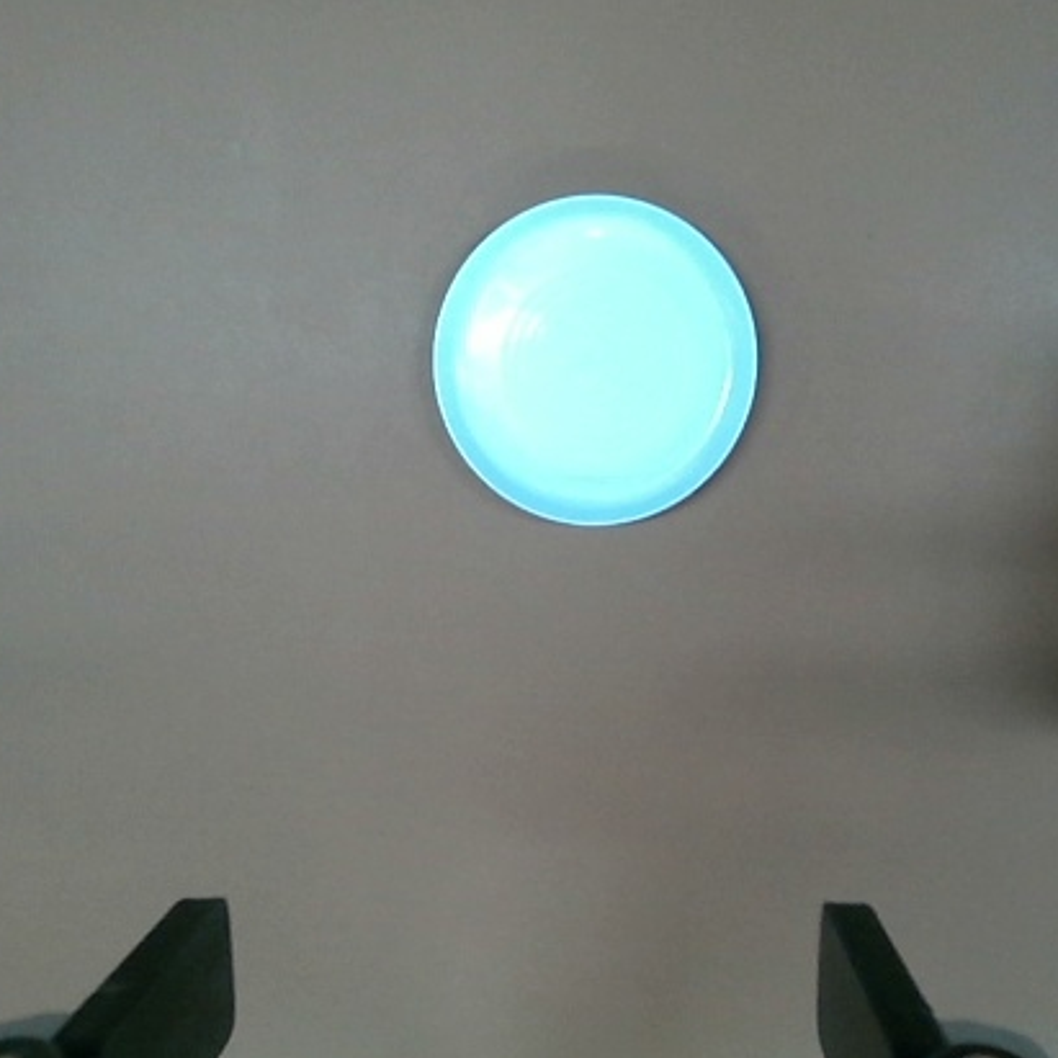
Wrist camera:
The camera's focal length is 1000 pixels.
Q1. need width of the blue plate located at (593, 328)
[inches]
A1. 7.2 in

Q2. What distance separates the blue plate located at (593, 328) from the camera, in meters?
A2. 0.578 m

